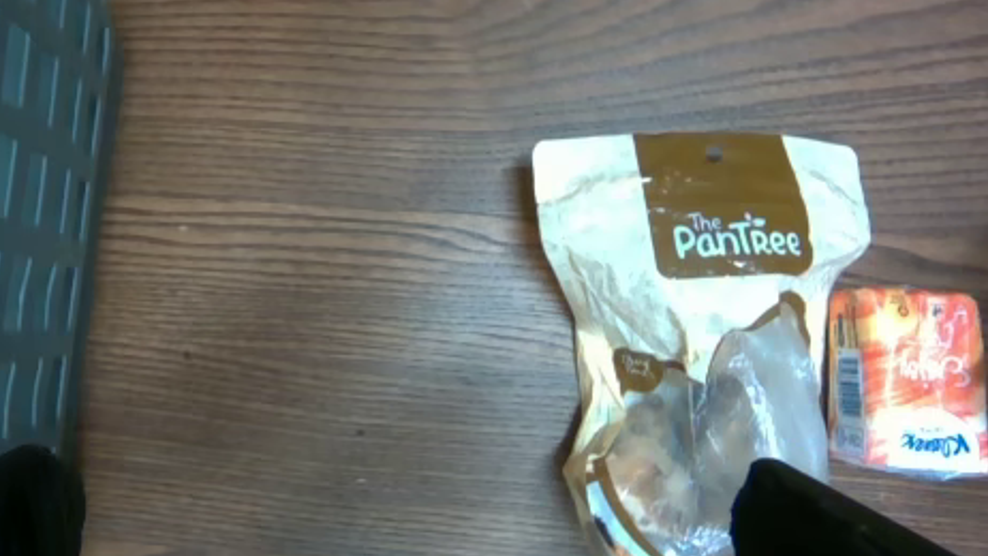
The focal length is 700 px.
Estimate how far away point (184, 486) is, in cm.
32.0
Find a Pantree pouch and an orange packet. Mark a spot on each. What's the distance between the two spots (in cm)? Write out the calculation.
Pantree pouch: at (704, 227), depth ≈ 28.1 cm
Orange packet: at (907, 377), depth ≈ 28.9 cm
Difference across the image ≈ 11.0 cm
Depth difference = 28.9 - 28.1 = 0.8 cm
Distance = √(difference across the image² + depth difference²) = √(11.0² + 0.8²) = 11.0 cm
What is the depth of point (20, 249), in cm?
24.4
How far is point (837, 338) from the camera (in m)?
0.303
